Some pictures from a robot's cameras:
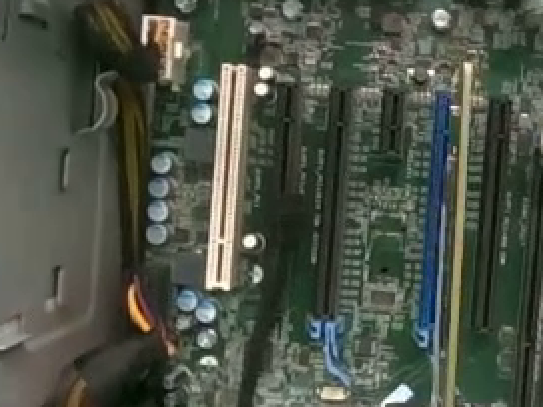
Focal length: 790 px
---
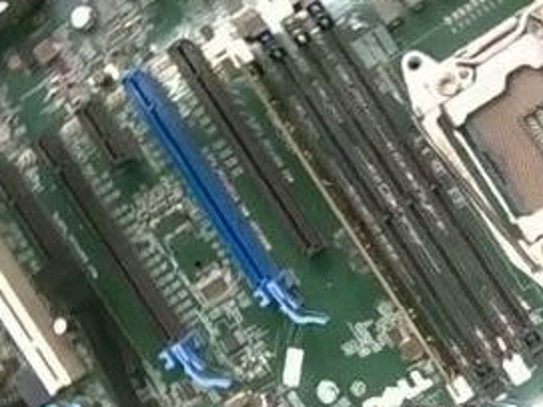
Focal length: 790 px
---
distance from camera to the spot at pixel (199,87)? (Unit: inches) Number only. 11.4
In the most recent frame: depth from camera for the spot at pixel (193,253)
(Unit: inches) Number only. 11.9
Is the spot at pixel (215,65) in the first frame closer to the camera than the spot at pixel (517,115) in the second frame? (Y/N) N
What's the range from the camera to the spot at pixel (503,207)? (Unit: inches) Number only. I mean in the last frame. 10.8
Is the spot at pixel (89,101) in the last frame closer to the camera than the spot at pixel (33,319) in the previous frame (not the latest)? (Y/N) N
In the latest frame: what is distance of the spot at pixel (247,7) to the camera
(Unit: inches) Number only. 11.6
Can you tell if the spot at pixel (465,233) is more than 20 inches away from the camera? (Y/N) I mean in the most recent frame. N
